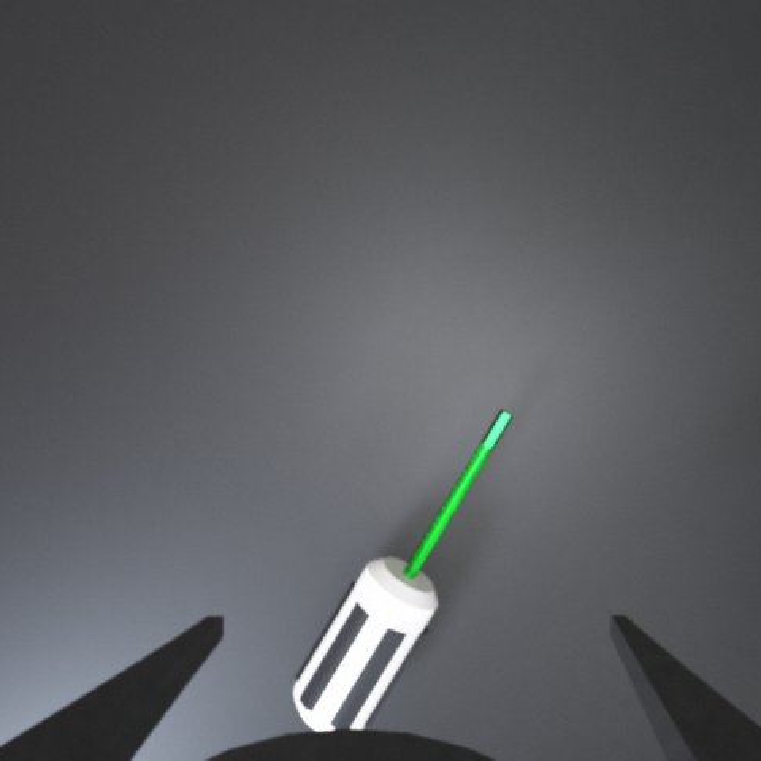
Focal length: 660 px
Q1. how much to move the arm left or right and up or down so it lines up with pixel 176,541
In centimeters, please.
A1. 6.9cm to the left and 0.9cm up

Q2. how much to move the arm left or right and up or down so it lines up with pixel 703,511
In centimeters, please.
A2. 7.7cm to the right and 1.7cm up

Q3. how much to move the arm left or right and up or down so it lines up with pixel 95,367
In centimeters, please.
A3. 8.9cm to the left and 5.7cm up

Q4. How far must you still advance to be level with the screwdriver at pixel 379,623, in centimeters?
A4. 1.1cm

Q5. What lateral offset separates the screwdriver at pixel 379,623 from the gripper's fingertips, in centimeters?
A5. 1.0cm to the left

